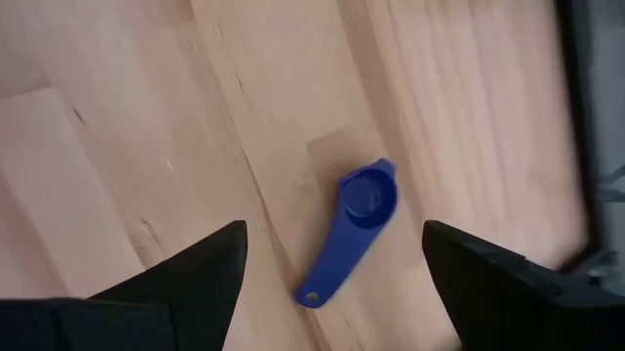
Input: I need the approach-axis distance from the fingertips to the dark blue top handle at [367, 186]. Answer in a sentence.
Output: The gripper's remaining advance to be level with the dark blue top handle at [367, 186] is 15.0 centimetres.
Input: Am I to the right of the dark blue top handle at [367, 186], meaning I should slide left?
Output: nope
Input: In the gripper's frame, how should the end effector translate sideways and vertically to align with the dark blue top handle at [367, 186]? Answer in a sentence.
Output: The alignment correction needed for the dark blue top handle at [367, 186] in gripper coordinates is 3.6 centimetres right and 4.5 centimetres down.
